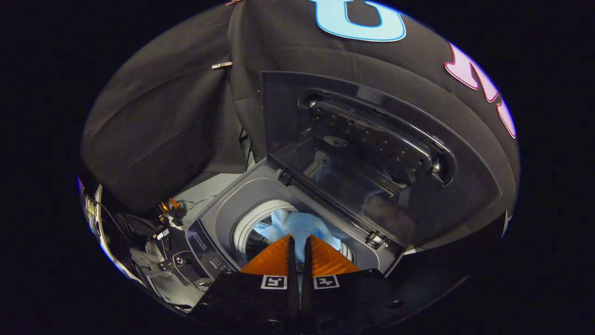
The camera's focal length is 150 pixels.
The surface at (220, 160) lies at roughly 44.3 in from the camera.
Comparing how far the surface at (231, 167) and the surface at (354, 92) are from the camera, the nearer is the surface at (354, 92).
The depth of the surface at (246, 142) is 47.1 in.
